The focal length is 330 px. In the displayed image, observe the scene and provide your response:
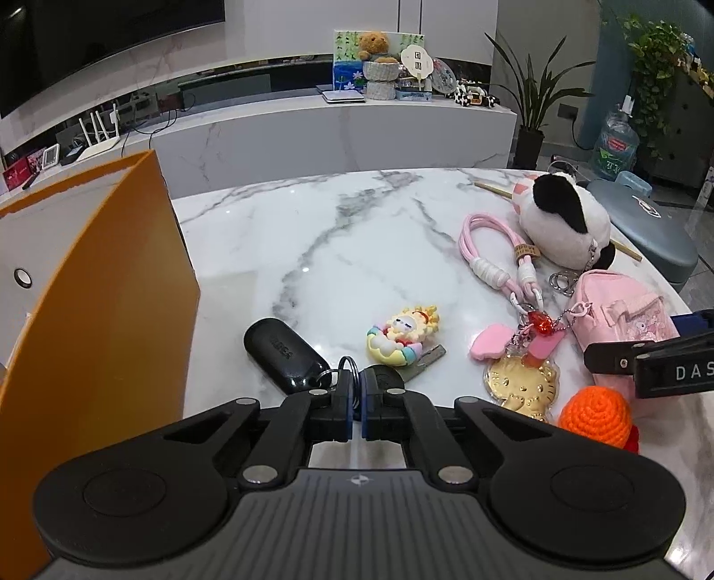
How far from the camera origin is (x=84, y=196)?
15.7 centimetres

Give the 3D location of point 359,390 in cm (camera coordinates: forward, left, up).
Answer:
(11.8, 0.0, -3.3)

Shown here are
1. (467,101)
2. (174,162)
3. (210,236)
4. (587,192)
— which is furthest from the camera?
(467,101)

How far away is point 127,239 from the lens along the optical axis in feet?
0.41

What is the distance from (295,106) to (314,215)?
0.99m

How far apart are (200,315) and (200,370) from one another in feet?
0.16

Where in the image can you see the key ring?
[349,370]

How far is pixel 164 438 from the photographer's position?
6.8 cm

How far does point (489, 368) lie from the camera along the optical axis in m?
0.19

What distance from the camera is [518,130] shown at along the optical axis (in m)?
1.35

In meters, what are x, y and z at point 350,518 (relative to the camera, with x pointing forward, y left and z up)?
(0.049, 0.001, -0.038)

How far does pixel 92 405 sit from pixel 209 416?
5.0 centimetres

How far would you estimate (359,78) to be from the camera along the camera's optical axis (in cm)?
117.2

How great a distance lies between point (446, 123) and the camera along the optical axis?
1174 mm

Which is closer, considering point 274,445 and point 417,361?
point 274,445

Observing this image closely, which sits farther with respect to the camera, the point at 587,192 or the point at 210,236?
the point at 210,236

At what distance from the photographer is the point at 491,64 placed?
1.22 m

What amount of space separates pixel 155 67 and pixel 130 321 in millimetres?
1446
